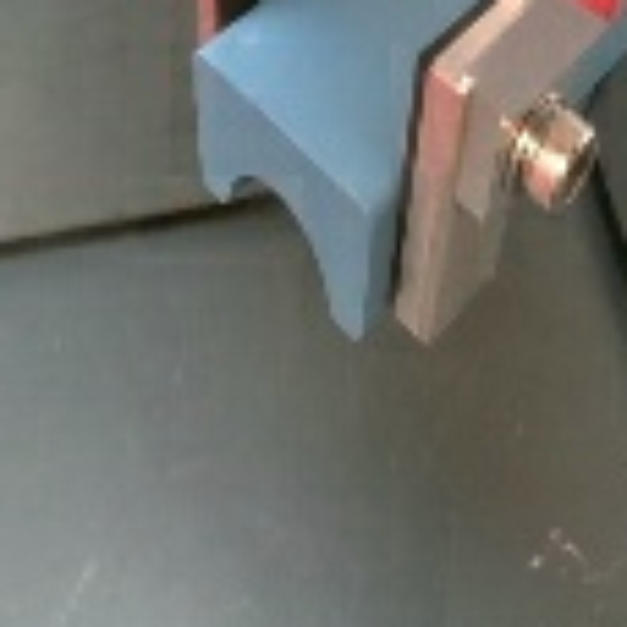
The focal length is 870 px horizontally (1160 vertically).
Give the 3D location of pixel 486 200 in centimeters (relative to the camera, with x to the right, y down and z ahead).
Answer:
(2.2, -1.1, 11.1)

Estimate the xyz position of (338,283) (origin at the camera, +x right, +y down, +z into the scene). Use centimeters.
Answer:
(0.4, -0.3, 13.0)

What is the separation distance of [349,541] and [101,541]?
70mm

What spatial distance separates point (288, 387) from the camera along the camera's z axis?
264 mm

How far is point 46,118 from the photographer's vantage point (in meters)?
0.27

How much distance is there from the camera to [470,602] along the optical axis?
0.767ft

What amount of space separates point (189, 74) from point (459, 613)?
14.9 cm

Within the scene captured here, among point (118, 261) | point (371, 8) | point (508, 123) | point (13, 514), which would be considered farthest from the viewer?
point (118, 261)

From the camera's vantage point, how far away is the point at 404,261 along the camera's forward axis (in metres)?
0.13

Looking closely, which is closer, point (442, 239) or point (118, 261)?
point (442, 239)

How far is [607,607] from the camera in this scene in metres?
0.23

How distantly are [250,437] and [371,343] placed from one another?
0.145ft

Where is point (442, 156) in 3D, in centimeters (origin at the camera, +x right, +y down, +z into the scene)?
(1.6, -1.5, 11.1)

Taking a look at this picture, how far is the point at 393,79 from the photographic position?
5.25 inches

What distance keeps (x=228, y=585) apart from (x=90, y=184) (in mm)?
109

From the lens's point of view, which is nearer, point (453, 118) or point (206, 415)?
point (453, 118)

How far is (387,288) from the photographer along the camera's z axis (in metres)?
0.13

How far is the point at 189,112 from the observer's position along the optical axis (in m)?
0.28

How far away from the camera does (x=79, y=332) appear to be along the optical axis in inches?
10.76

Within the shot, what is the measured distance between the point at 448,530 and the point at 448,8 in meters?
0.13

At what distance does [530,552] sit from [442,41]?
0.15 m

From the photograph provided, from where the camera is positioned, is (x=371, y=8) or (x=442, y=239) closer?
(x=442, y=239)

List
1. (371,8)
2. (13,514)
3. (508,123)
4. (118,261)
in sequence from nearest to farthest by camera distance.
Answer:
(508,123) < (371,8) < (13,514) < (118,261)
